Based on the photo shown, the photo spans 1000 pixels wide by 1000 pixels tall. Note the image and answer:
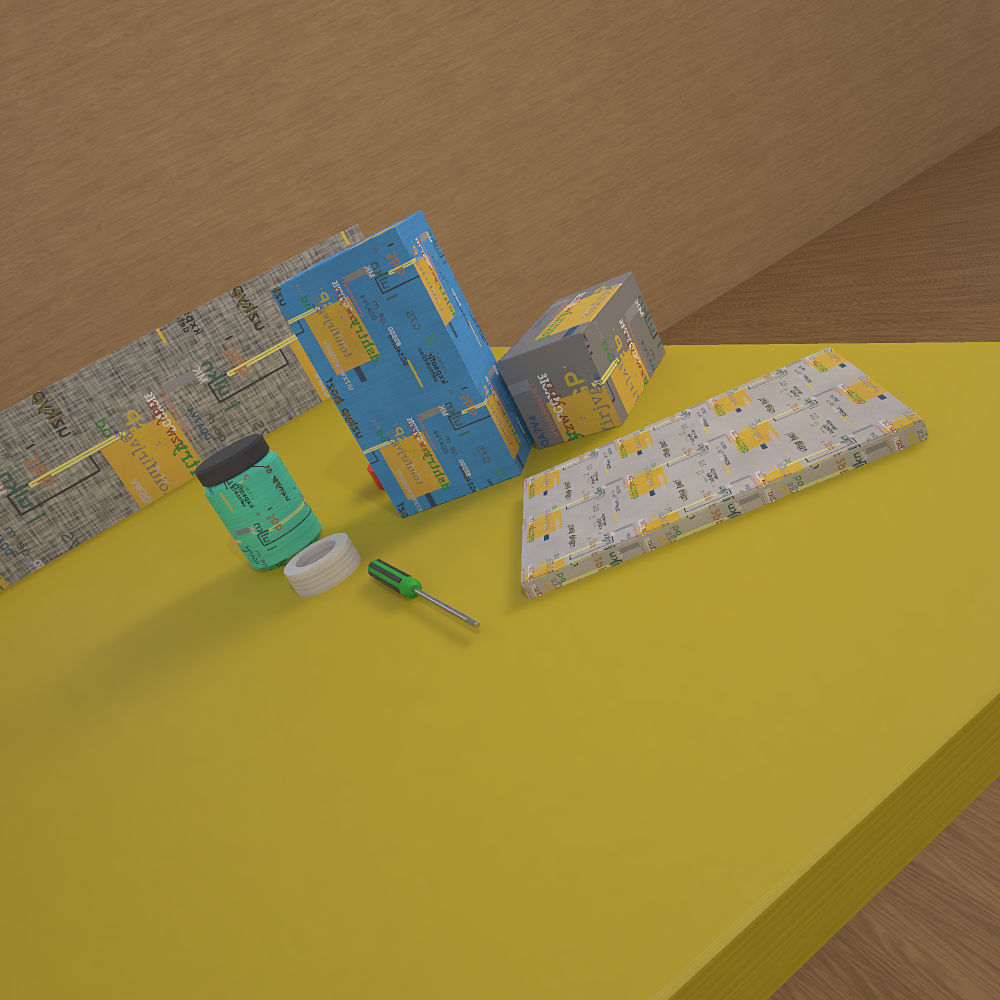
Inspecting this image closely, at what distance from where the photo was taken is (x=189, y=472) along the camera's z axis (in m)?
1.21

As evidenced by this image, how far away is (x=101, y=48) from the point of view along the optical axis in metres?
2.77

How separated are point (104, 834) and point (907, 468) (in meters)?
0.42

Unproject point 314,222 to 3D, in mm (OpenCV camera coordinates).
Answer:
(-658, -984, 3094)

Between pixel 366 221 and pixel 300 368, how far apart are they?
2.08m

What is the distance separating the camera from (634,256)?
11.677 feet

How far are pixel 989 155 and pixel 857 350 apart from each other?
12.913 feet

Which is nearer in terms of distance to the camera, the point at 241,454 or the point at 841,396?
the point at 841,396

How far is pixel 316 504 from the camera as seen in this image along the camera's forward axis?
796mm

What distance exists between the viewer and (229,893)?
34.8cm

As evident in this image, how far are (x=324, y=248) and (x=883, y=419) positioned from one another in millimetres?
980

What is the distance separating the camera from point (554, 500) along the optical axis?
51.9cm

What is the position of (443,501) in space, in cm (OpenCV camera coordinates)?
(-4.1, 0.1, 63.6)

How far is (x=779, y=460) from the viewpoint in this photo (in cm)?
43.1

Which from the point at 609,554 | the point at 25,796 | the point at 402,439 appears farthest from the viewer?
the point at 402,439

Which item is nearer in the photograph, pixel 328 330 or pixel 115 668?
pixel 328 330

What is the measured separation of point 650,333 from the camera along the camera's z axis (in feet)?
2.26
